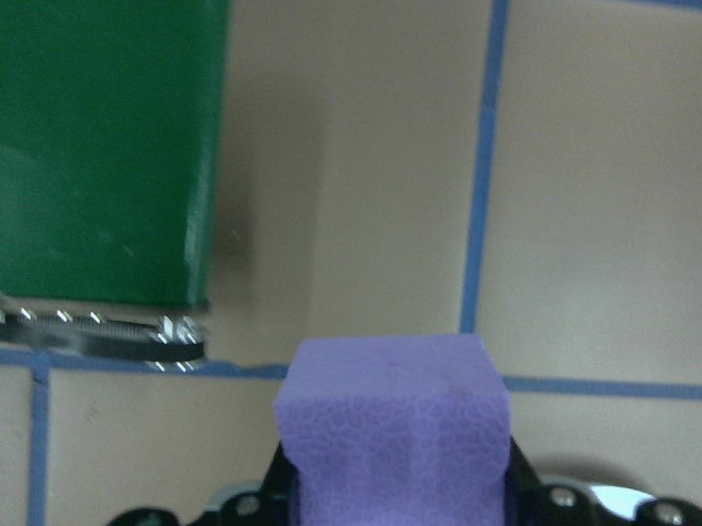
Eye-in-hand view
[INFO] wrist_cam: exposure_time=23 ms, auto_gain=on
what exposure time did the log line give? 23 ms
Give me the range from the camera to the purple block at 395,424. Approx. 123 millimetres.
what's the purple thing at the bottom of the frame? It's a block with a soft, foam-like look.
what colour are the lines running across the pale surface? Blue
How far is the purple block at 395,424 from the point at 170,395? Approx. 214 millimetres.
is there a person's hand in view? No, there's no hand in view.
